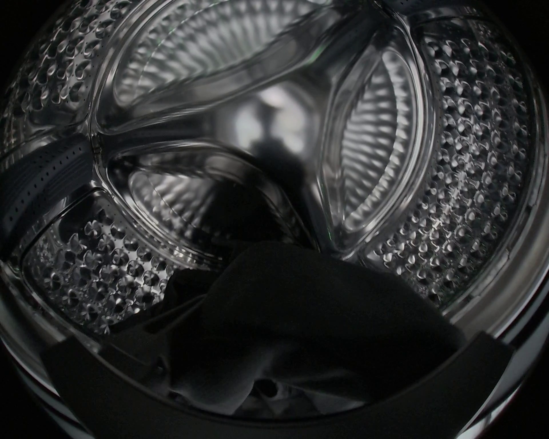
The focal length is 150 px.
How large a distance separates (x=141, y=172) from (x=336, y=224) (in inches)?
11.36

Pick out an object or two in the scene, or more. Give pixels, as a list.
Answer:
- dark garment [296, 320]
- drum [458, 171]

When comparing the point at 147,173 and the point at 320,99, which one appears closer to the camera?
the point at 320,99

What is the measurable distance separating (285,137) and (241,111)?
0.046m

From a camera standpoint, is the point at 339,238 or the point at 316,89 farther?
the point at 339,238

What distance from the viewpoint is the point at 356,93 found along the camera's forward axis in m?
0.109

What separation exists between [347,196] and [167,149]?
235 mm

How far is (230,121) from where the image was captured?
0.115 meters

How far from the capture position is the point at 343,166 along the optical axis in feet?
0.536

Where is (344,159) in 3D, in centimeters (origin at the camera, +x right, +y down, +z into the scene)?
(8.2, -7.0, 15.7)

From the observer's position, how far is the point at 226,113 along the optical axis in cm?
11.1

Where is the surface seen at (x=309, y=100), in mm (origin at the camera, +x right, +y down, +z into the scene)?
(31, -104, 106)

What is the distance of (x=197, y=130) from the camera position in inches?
4.78

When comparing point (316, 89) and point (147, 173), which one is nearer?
point (316, 89)

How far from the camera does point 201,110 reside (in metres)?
0.109

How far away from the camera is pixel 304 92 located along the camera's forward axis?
0.103 m

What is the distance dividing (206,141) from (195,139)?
1.2 cm

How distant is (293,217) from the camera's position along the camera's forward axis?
0.194 metres
